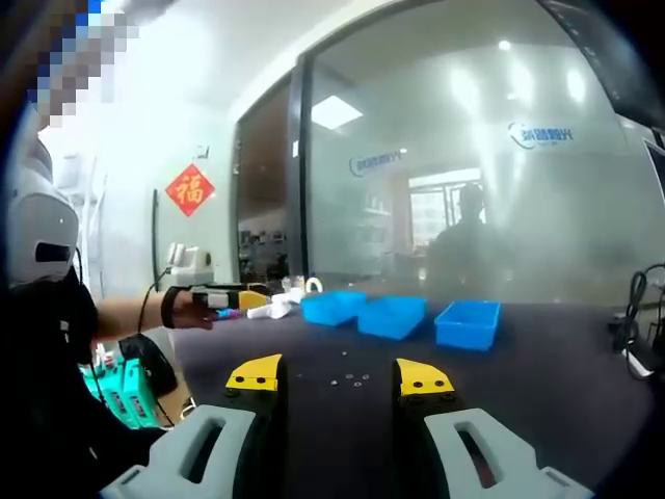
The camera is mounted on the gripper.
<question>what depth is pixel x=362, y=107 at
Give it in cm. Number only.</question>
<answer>79.7</answer>
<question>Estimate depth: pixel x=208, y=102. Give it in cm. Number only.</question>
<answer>141.4</answer>
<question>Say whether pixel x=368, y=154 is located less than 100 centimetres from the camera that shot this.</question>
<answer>Yes.</answer>
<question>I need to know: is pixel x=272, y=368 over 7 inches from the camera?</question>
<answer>No.</answer>
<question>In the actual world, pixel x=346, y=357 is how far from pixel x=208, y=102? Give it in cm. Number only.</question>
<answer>234.8</answer>
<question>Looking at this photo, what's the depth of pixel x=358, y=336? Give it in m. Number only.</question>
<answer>0.452</answer>
